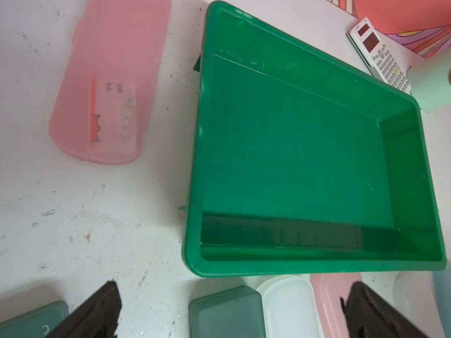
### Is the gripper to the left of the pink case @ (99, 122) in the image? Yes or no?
No

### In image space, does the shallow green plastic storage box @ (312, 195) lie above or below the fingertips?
Above.

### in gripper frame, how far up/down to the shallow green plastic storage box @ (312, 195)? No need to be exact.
9 centimeters down.

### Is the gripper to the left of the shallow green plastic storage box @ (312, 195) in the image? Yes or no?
Yes

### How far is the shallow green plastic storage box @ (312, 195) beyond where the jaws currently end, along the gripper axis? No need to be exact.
Roughly 20 centimeters.

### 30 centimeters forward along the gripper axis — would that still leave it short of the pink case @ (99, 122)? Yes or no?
No

